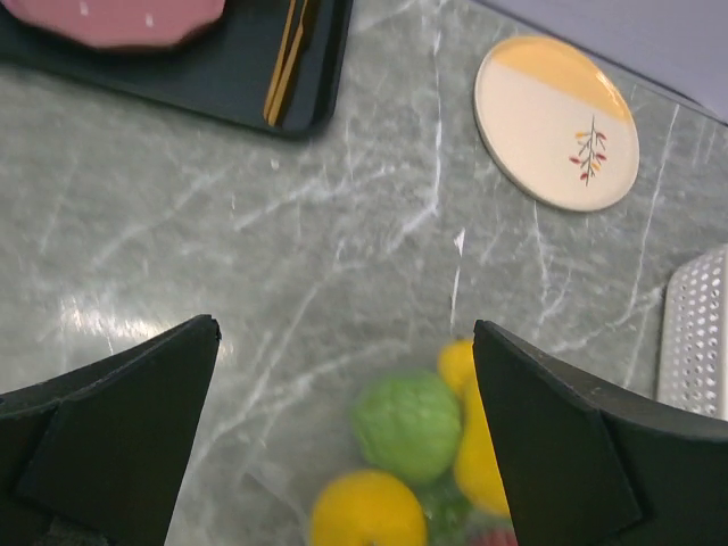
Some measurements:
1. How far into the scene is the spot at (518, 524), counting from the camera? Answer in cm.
10.6 centimetres
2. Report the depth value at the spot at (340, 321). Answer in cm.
35.2 centimetres
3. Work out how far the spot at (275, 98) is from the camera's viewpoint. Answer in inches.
14.9 inches
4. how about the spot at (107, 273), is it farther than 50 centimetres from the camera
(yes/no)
no
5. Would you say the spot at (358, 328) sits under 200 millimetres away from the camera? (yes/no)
no
